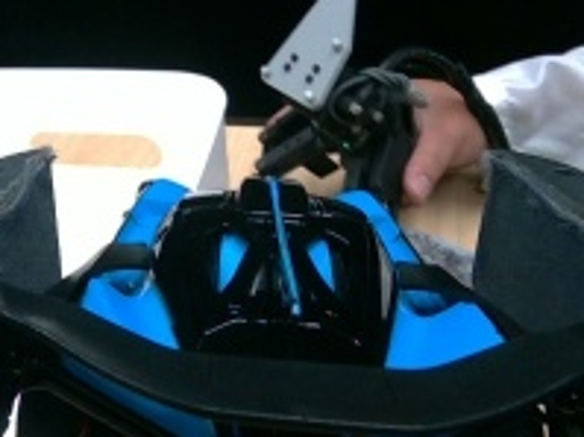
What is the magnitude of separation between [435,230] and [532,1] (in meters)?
0.72

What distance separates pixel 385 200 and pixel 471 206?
0.363ft

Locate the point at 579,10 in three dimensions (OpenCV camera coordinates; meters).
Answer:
(0.436, -0.320, 1.018)

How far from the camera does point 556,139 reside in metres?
0.44

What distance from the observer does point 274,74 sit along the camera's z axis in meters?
0.38

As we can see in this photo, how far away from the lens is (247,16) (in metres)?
1.11

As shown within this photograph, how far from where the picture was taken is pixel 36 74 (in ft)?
1.11

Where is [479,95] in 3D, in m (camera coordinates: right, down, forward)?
(0.120, -0.080, 0.426)

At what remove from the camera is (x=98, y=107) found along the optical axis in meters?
0.34

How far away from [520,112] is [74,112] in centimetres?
28.8

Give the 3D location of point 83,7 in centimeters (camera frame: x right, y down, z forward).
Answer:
(-39.3, -39.8, 115.6)

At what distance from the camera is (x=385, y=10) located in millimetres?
1069

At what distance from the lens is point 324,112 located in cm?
39.0

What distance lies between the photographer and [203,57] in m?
1.18

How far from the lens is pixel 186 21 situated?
114.0 cm
